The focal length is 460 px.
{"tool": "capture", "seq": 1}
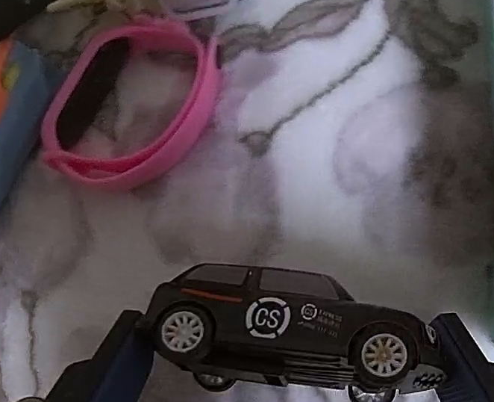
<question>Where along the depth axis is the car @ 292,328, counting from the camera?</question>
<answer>92 millimeters</answer>
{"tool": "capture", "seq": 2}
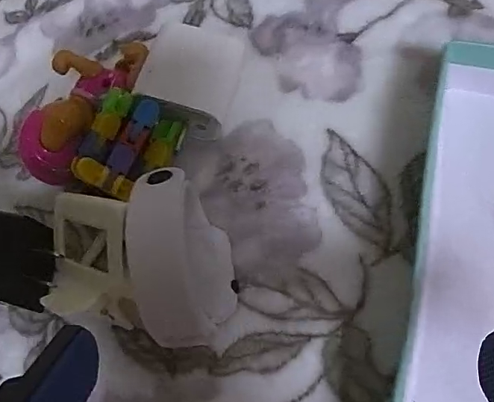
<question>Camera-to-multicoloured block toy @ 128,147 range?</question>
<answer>173 millimeters</answer>
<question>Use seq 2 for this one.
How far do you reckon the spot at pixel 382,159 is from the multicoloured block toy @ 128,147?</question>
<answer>103 millimeters</answer>
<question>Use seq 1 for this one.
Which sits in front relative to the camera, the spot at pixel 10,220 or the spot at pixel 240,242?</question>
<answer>the spot at pixel 240,242</answer>
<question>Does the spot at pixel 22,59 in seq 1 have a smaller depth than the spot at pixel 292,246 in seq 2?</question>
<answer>yes</answer>
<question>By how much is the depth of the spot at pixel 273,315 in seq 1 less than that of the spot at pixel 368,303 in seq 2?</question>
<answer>69 millimeters</answer>
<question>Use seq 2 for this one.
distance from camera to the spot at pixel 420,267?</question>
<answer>135 millimeters</answer>
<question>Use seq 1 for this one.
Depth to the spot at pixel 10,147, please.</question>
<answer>147 millimeters</answer>
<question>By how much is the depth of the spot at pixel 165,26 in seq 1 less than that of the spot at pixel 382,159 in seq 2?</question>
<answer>44 millimeters</answer>
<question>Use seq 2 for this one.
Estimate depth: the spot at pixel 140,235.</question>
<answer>142 millimeters</answer>
